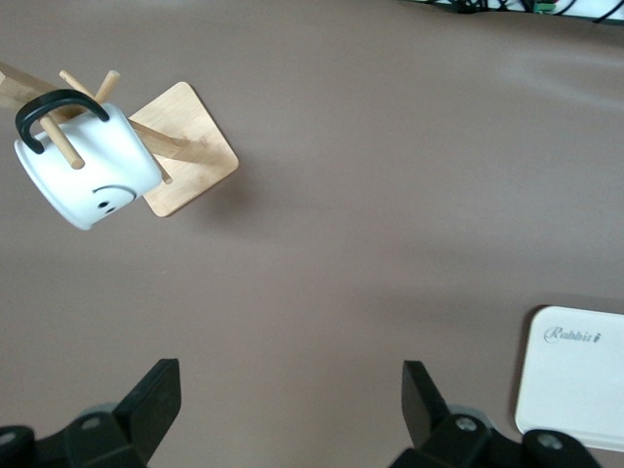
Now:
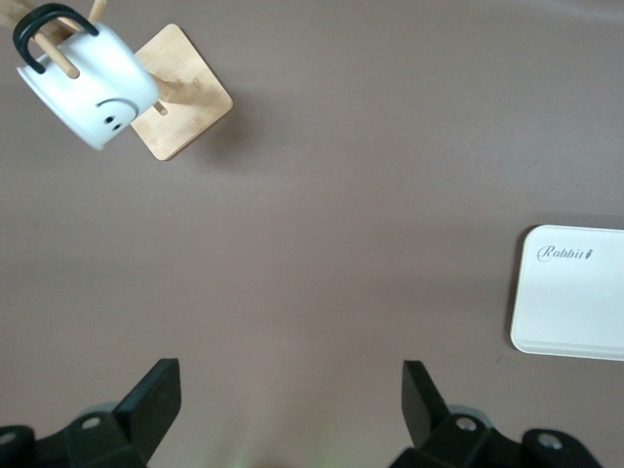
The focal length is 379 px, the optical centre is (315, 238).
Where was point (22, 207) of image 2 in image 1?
[9, 255]
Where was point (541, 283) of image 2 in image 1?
[548, 365]
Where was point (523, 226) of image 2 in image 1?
[530, 305]
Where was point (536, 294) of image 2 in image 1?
[543, 377]
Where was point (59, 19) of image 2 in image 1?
[71, 105]
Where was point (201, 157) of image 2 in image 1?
[202, 215]
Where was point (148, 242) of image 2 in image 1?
[140, 299]
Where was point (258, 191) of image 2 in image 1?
[259, 254]
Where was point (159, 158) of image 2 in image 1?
[158, 214]
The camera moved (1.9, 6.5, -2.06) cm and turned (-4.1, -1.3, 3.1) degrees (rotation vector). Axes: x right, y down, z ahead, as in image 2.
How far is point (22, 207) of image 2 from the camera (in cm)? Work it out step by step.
In image 1: (9, 255)
Lens distortion: small
Corrected for the turn = (9, 255) rotated by (4.1, 1.3, -3.1) degrees = (24, 244)
Shift in y = 244 - 207 = 37 px
Pixels from centre = 244 - 238 = 6 px
Depth = (focal length * move down - pixels from centre * move ahead) / shift = (379 * 6.5 - 6 * (-2.06)) / 37 = (2463.5 - (-12.36)) / 37 = 2475.86 / 37 = 66.9 cm
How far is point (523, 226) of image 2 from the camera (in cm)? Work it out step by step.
In image 1: (530, 305)
Lens distortion: small
Corrected for the turn = (530, 305) rotated by (4.1, 1.3, -3.1) degrees = (542, 266)
Shift in y = 266 - 226 = 40 px
Pixels from centre = 266 - 238 = 28 px
Depth = (focal length * move down - pixels from centre * move ahead) / shift = (379 * 6.5 - 28 * (-2.06)) / 40 = (2463.5 - (-57.68)) / 40 = 2521.18 / 40 = 63.0 cm
